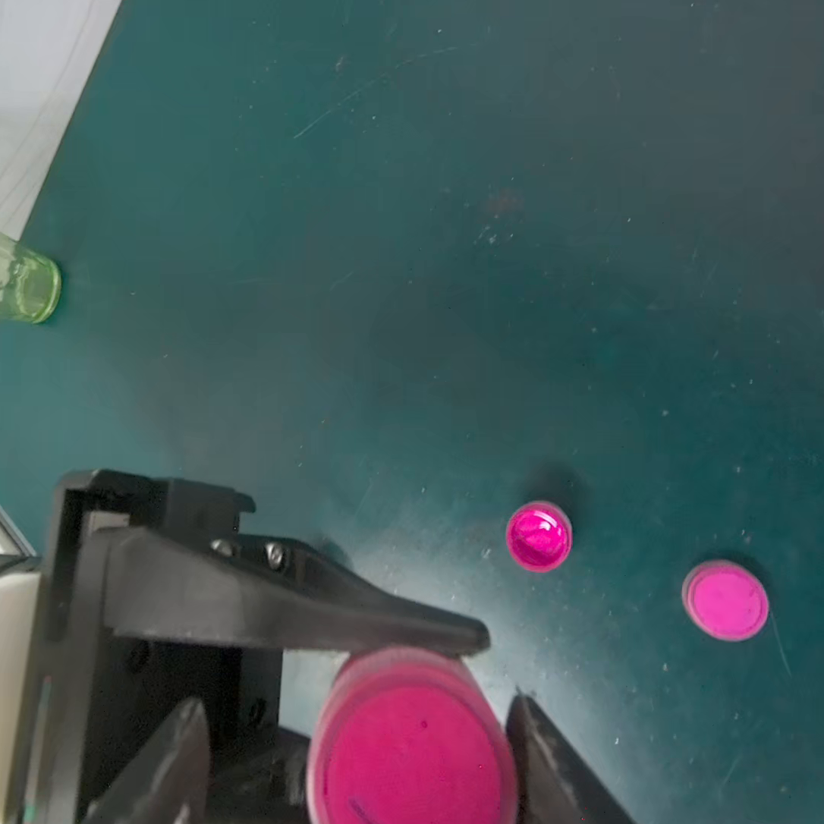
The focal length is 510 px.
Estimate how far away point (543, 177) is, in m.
0.31
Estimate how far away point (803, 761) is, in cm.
24.1
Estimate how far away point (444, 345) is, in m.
0.32
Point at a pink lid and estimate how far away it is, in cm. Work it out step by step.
Pixel: (727, 602)
Endpoints: (703, 629), (747, 571)
Apparent size = √((747 - 703)² + (629 - 571)²) = 73 px
Real size ≈ 3.3 cm
Depth = focal length · real size / apparent size = 510 · 3.3 / 73 = 23.1 cm
